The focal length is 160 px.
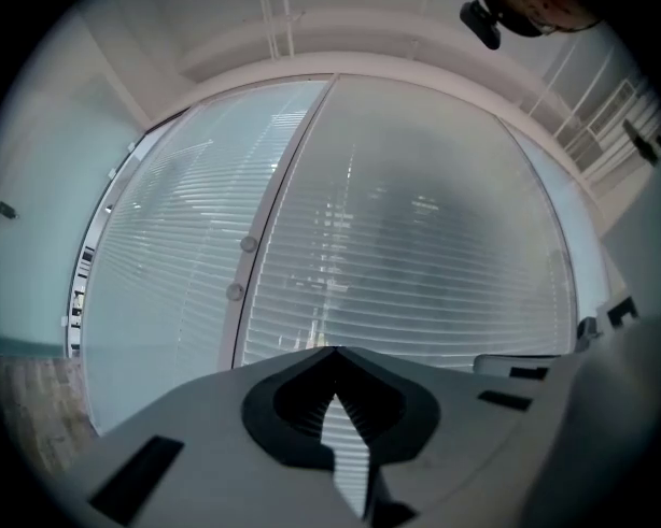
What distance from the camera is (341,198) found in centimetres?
32.7

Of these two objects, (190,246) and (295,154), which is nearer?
(190,246)

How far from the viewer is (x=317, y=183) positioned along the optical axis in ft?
1.12

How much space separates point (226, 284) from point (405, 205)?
39.9 cm

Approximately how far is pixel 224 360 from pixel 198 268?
20.1cm

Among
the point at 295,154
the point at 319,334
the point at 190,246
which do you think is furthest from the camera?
the point at 295,154

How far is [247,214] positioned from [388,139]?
43.6cm

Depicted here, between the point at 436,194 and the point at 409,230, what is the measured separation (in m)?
0.14

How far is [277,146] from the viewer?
1.293 ft

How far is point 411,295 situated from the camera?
10.43 inches

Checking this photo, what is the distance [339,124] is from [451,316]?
592 millimetres

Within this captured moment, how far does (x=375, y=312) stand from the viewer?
260mm

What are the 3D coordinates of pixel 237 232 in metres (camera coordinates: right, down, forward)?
(-0.199, -0.067, 0.317)

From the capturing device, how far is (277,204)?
0.34 metres

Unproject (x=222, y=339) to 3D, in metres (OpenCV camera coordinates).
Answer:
(-0.202, 0.141, 0.256)

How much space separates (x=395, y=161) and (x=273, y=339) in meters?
0.48

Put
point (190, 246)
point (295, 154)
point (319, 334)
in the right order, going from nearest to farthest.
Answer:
point (319, 334) → point (190, 246) → point (295, 154)

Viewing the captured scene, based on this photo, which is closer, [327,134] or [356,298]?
[356,298]

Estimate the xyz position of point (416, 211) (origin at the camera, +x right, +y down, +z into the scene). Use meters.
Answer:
(0.182, -0.113, 0.313)

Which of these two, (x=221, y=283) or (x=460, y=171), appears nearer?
(x=221, y=283)

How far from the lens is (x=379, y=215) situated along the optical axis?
31.2cm

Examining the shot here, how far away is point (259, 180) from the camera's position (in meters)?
0.36

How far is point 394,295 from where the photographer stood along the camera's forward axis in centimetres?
26.7
